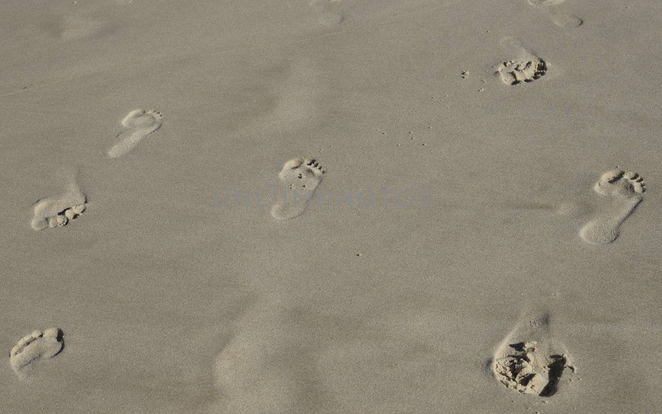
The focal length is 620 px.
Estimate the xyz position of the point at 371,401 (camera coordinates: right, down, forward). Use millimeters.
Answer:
(132, 634, 2029)

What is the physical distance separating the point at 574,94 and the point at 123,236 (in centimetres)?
212

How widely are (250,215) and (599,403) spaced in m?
1.45

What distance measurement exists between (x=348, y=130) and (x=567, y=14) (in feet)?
4.76

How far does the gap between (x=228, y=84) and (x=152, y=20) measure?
0.83m

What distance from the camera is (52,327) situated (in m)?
2.29

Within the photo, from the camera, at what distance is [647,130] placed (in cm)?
270

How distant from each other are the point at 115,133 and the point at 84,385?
1.29 meters

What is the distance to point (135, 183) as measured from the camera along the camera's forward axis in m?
2.74

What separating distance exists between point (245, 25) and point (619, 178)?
2126 millimetres

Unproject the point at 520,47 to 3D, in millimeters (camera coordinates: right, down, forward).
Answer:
(967, -813, 3154)

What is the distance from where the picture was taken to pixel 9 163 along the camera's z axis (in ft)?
9.49

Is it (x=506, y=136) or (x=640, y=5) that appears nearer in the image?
(x=506, y=136)

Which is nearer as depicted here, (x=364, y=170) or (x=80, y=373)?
(x=80, y=373)

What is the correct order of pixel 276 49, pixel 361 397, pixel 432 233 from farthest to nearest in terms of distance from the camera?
1. pixel 276 49
2. pixel 432 233
3. pixel 361 397

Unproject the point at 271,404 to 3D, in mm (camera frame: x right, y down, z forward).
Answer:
(-196, 648, 2040)

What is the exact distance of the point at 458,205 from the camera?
8.33ft

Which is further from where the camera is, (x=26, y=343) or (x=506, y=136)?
(x=506, y=136)

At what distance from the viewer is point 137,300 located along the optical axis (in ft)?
7.68

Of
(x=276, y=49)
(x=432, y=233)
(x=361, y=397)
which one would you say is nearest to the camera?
(x=361, y=397)

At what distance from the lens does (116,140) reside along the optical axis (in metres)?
2.93

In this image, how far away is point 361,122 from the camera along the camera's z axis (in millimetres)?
2883

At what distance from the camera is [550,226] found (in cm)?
242
